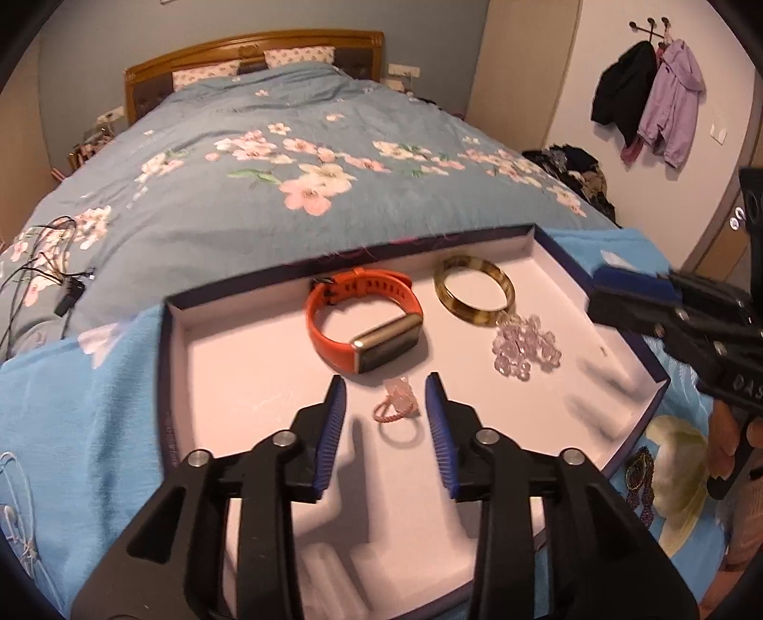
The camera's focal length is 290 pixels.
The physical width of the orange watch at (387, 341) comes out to 2.5 in.
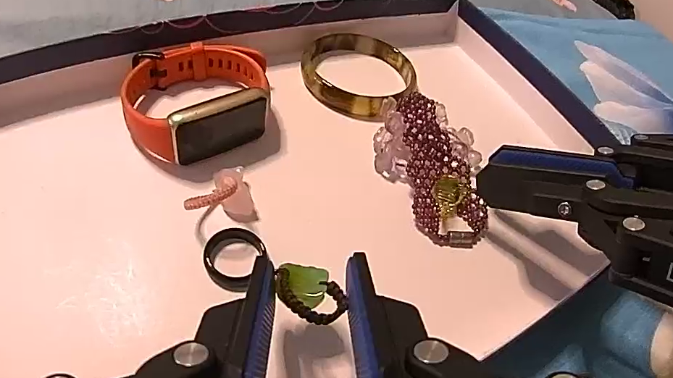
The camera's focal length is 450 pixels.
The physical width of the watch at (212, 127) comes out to 2.4 in.
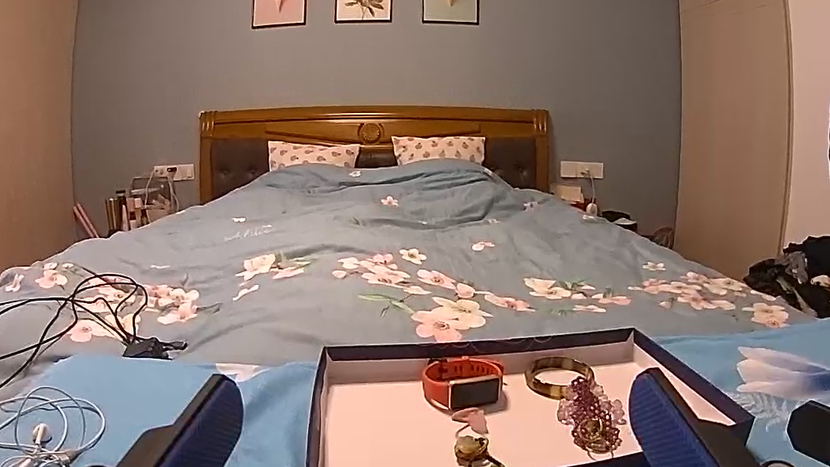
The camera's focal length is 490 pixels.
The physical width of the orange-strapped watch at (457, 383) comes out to 2.5 in.
